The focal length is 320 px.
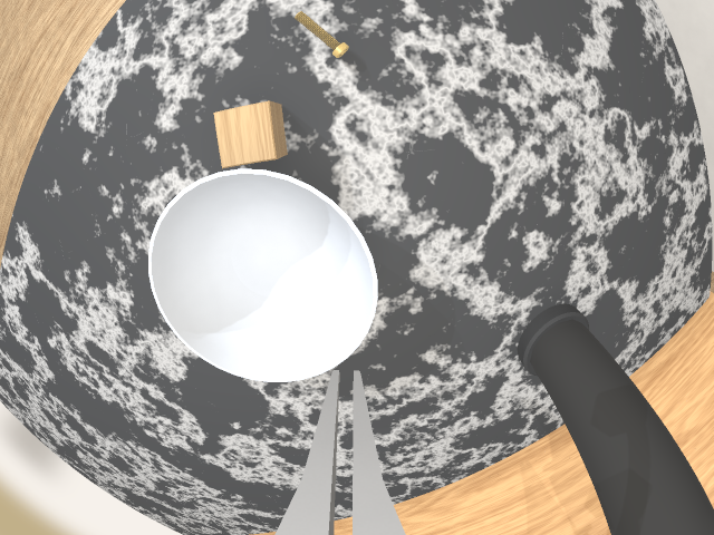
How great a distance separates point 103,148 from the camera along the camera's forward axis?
0.213m

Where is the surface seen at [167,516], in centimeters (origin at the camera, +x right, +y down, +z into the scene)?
(-53.3, 70.2, 58.8)

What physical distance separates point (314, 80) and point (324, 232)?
4.58 inches

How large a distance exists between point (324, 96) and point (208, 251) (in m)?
0.155

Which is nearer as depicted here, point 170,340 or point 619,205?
point 619,205

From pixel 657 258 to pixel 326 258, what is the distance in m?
0.403

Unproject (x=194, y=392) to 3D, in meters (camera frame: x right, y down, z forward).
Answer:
(-0.201, 0.155, 0.338)

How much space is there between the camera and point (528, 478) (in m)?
0.371

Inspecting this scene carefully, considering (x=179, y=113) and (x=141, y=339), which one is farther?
(x=141, y=339)

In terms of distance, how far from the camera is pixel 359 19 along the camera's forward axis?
0.184 meters

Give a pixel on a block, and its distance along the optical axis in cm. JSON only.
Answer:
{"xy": [250, 134], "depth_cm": 18.4}

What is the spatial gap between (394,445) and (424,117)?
0.392 m

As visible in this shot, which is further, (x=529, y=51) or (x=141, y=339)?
(x=141, y=339)

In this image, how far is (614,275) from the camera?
28.1 centimetres

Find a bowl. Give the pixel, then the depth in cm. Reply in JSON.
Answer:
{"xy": [262, 275], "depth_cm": 26.7}

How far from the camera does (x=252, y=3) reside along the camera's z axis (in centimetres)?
17.4

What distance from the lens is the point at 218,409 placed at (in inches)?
13.81

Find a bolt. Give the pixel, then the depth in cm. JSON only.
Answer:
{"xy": [322, 35], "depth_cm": 18.2}

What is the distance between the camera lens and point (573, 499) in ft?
0.961

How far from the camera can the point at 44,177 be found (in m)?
0.216
